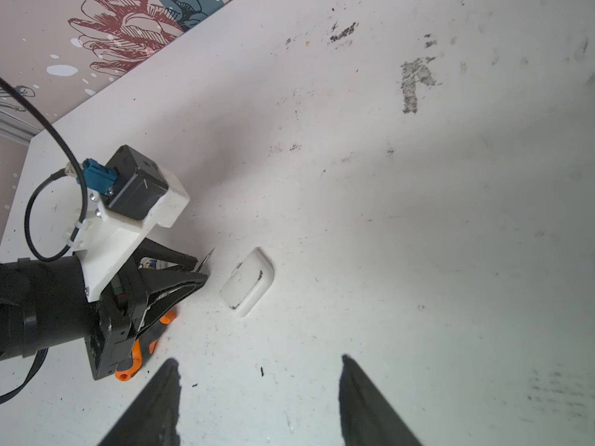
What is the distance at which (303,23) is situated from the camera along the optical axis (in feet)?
0.979

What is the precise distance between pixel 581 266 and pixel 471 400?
0.088 m

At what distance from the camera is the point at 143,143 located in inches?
14.92

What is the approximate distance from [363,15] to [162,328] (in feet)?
1.147

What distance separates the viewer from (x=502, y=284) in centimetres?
18.0

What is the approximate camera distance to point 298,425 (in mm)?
206

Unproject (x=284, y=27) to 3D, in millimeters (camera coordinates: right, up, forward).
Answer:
(-16, 208, 310)

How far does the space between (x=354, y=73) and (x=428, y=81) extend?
0.062m

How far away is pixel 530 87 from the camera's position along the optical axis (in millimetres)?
199

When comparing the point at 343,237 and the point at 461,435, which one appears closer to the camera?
the point at 461,435

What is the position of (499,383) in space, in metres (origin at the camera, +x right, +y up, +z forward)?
(0.107, -0.081, 0.171)

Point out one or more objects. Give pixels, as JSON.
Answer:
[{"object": "orange-and-black screwdriver", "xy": [139, 356]}]

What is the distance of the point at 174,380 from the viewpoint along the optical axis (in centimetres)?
8.5

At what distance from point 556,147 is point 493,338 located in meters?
0.111

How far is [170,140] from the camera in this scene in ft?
1.153

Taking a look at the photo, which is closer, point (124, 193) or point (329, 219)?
point (124, 193)

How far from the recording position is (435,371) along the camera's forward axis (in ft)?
0.600

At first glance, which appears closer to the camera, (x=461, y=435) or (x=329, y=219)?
(x=461, y=435)
